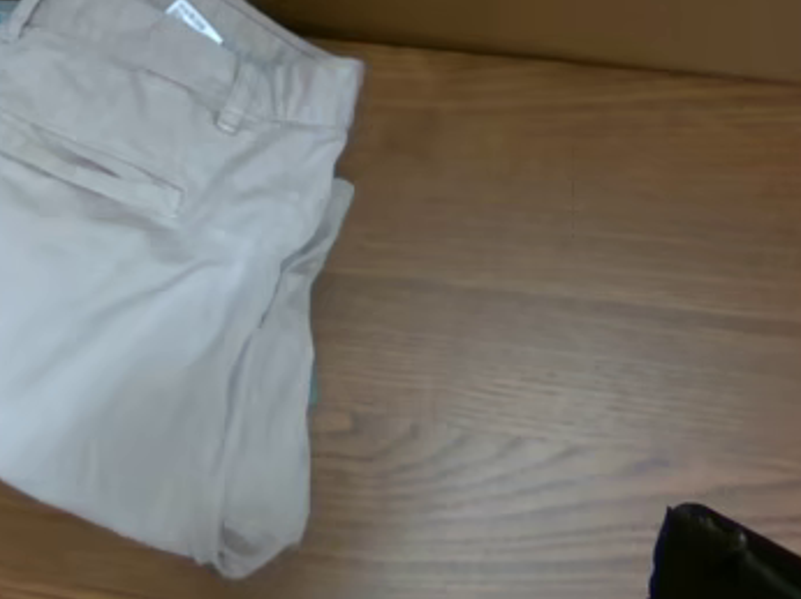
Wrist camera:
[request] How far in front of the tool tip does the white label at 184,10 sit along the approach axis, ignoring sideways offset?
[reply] 39.3 cm
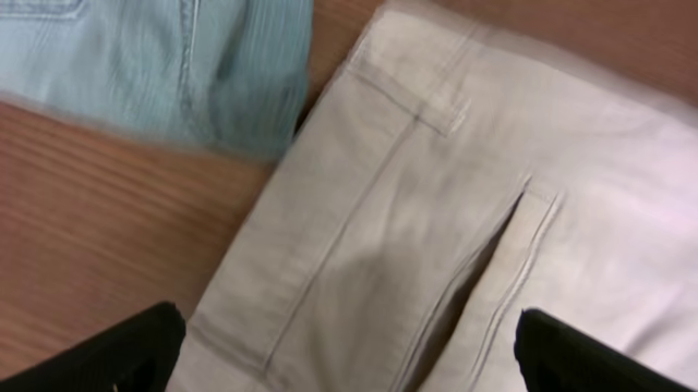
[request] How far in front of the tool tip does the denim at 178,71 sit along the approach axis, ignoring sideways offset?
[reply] 7.5 cm
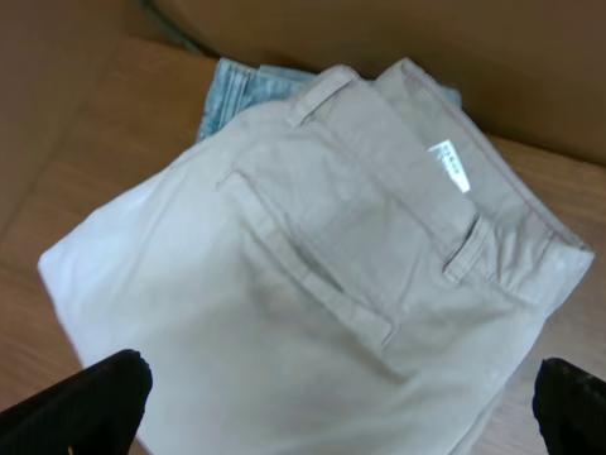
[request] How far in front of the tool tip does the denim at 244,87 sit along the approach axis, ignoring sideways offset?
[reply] 24.4 cm
